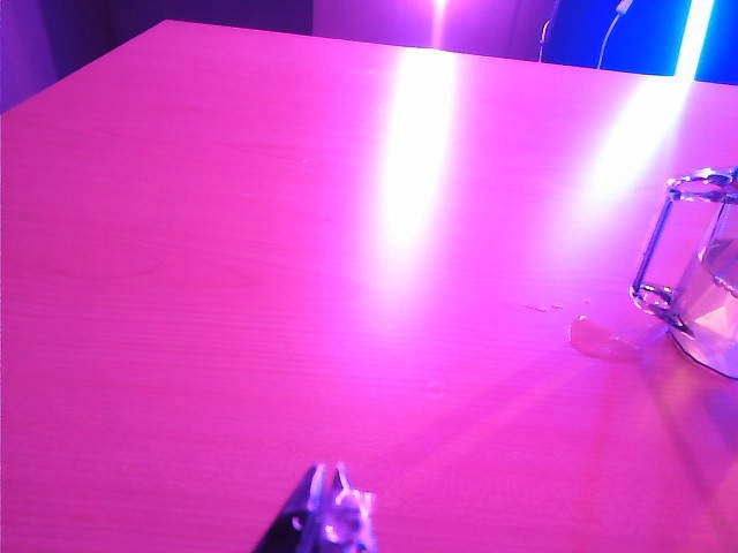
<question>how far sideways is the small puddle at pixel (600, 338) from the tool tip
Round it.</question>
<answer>Right: 14 centimetres</answer>
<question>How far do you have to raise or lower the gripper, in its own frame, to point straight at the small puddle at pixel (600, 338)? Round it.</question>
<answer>Down: 11 centimetres</answer>
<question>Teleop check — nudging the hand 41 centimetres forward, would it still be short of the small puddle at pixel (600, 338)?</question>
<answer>Nope</answer>
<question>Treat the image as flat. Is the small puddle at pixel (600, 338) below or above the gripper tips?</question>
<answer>Above</answer>
